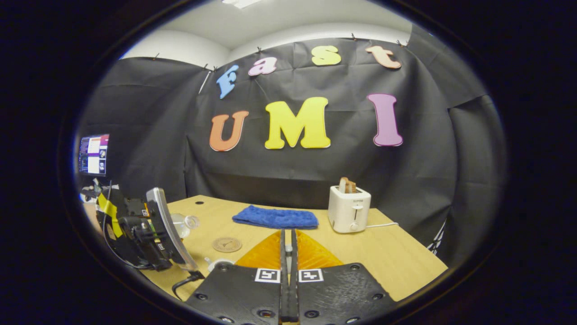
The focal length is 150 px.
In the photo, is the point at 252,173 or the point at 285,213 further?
the point at 252,173

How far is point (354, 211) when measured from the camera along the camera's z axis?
17.93 inches

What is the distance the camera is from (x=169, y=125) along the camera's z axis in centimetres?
86.5

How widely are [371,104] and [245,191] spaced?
36.38 inches

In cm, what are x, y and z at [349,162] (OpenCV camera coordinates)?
(30.3, -7.9, 67.5)

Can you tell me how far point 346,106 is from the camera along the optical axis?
0.64 metres

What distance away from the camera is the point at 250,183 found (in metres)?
0.89

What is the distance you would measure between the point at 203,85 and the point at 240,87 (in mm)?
569

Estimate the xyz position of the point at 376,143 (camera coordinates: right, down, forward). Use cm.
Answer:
(42.9, -17.8, 60.5)

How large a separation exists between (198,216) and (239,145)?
21.63 inches

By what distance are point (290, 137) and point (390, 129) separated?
527mm

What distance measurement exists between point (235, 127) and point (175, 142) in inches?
23.12

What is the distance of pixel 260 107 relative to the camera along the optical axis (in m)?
0.83

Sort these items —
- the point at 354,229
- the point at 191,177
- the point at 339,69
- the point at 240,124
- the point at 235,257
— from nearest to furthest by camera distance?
the point at 235,257 → the point at 354,229 → the point at 339,69 → the point at 240,124 → the point at 191,177

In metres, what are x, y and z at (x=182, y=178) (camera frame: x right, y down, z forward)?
(-0.898, 0.019, 1.048)

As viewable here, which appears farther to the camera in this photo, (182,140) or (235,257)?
(182,140)

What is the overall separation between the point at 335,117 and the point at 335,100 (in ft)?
0.37

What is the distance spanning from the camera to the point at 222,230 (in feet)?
1.62

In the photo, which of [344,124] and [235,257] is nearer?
[235,257]

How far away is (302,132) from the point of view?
0.75 m

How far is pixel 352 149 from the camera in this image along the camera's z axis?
25.84 inches

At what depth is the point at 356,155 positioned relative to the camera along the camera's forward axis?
656mm

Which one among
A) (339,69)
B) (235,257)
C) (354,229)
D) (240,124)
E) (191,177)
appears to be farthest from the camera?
(191,177)
